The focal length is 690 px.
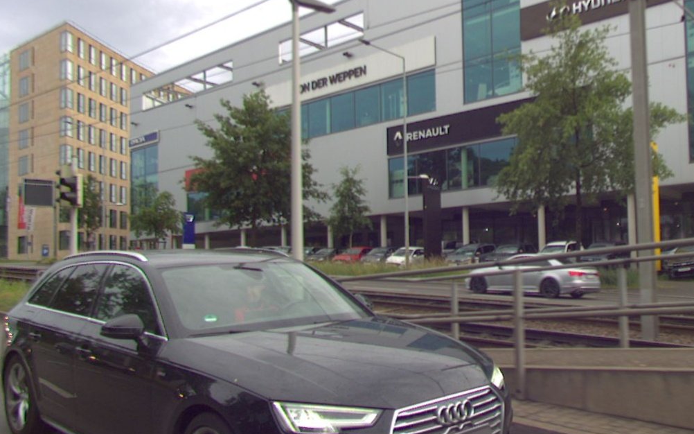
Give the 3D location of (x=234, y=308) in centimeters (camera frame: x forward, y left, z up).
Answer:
(531, 81, -66)

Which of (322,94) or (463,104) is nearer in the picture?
(463,104)

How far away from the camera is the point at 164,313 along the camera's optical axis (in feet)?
19.1

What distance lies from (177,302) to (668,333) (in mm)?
8518

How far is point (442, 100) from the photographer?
47.1 metres

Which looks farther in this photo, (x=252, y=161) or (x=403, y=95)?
(x=252, y=161)

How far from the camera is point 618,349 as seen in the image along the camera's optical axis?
9711 millimetres

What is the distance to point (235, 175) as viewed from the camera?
43.9 m

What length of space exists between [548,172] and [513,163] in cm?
277

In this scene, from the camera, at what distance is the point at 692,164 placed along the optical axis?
33.8 metres

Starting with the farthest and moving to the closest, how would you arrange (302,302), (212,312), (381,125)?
(381,125) → (212,312) → (302,302)

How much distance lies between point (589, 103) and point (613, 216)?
32582 millimetres

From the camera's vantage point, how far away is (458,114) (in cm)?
4583

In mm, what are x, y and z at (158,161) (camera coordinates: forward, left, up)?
(75869, 19087, 5606)

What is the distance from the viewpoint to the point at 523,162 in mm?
25662

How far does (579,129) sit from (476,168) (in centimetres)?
3201

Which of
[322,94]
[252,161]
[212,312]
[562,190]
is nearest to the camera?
[212,312]

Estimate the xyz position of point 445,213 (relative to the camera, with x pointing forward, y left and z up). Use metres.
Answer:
(54.29, -7.85, 0.31)

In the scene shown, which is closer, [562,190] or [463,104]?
[562,190]

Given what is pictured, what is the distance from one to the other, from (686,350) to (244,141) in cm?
3830

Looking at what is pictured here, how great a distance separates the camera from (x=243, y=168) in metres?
44.7

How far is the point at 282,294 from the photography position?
5650mm

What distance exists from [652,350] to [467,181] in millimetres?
48958
